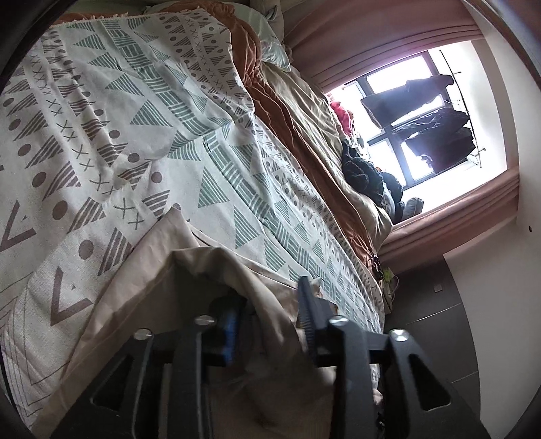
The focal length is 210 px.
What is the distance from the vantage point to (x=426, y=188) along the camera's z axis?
1953 mm

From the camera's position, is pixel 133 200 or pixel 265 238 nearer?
pixel 133 200

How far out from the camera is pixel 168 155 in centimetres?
22.8

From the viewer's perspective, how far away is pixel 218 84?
428 mm

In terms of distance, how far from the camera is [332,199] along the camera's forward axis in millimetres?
797

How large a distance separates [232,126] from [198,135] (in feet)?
0.43

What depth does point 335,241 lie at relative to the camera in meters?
0.68

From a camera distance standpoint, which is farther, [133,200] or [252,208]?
[252,208]

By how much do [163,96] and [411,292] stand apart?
223.2 cm

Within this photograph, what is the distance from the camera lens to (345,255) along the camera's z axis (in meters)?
0.73

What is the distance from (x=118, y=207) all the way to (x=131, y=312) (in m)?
0.10

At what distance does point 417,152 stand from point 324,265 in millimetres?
1687

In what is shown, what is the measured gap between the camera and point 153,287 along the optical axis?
0.472 feet

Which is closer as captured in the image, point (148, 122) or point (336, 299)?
point (148, 122)

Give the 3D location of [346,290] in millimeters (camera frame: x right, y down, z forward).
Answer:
(249, 198, 624)

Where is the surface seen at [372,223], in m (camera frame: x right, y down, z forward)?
(0.555, -0.030, 1.023)

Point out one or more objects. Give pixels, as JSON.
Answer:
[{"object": "garment", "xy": [216, 270]}]

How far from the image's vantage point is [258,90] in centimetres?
57.8
